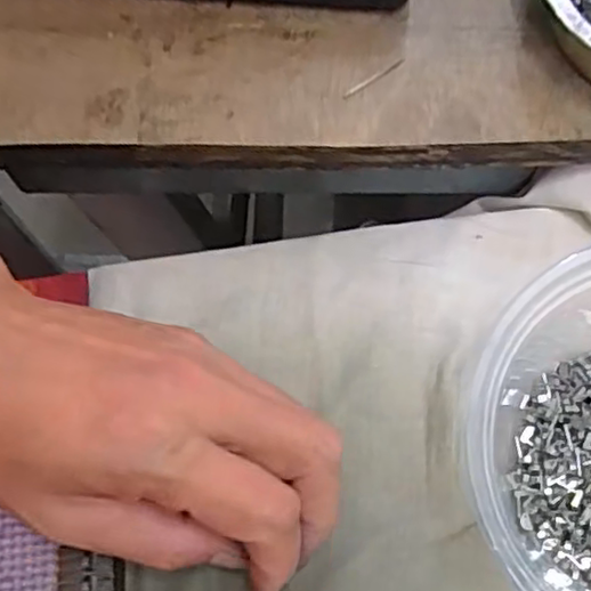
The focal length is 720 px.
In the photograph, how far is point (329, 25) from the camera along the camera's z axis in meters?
0.305

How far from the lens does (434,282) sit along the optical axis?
0.280 metres

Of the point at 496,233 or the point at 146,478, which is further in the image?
the point at 496,233

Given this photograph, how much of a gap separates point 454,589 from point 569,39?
0.644 feet

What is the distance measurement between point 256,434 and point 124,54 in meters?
0.175

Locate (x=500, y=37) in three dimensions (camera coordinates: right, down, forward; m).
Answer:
(0.082, -0.101, 0.294)

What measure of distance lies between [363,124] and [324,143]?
1.6cm

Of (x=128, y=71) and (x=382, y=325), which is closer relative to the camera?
(x=382, y=325)

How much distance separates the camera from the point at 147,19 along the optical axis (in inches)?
12.35

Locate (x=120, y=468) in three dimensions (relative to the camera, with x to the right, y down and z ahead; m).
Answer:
(-0.043, 0.044, 0.186)

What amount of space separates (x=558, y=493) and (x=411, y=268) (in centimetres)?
10.4

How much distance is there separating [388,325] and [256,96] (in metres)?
0.100

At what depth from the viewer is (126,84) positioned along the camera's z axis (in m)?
0.302

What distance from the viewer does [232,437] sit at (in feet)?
0.661

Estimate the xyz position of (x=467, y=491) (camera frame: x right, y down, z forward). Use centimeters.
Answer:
(5.9, 6.8, 23.9)

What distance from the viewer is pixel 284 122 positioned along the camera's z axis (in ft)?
0.935

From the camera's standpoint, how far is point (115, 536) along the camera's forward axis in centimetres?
21.2

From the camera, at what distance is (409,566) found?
231 mm

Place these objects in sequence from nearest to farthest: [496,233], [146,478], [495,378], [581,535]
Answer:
[146,478]
[581,535]
[495,378]
[496,233]

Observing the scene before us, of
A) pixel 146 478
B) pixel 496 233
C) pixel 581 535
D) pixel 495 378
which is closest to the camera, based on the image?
pixel 146 478

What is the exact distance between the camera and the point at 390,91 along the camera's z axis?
0.944 feet

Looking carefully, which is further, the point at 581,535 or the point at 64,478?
the point at 581,535

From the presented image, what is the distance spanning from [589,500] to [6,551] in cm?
20.0
